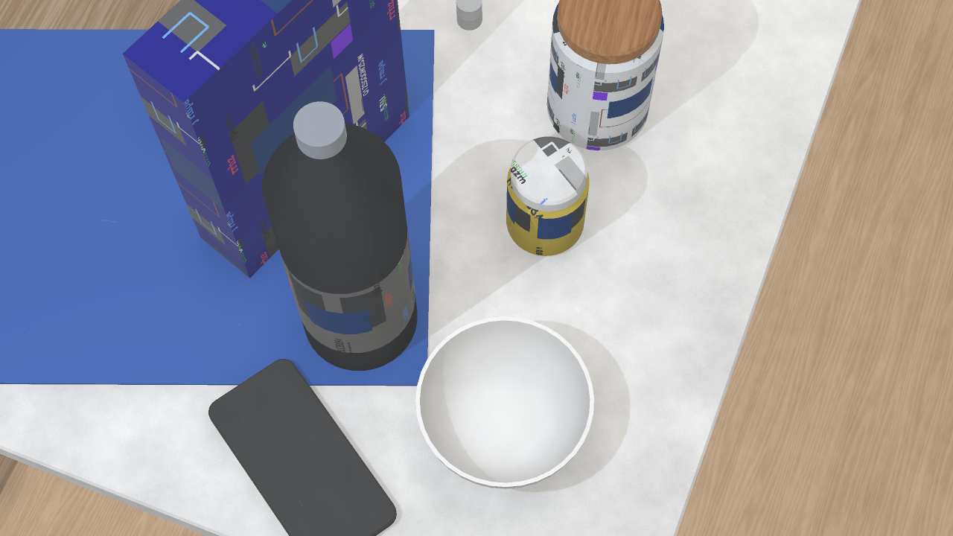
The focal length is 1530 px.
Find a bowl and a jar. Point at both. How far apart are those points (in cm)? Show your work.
Bowl: at (505, 402), depth ≈ 115.3 cm
Jar: at (603, 69), depth ≈ 112.1 cm
Gap in the image plane ≈ 25.6 cm
Depth gap = 115.3 - 112.1 = 3.2 cm
Total distance = √(gap in the image plane² + depth gap²) = √(25.6² + 3.2²) = 25.8 cm
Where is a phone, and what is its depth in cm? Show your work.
Position in the image: (300, 456)
Opposite edges: (260, 493), (343, 434)
Apparent size = √((343 - 260)² + (493 - 434)²) = 102 px
Real size ≈ 7.4 cm
Depth = focal length × real size / apparent size = 1530 × 7.4 / 102 = 111.0 cm
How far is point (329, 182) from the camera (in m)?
0.92
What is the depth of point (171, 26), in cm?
96.0
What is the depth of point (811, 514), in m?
2.06
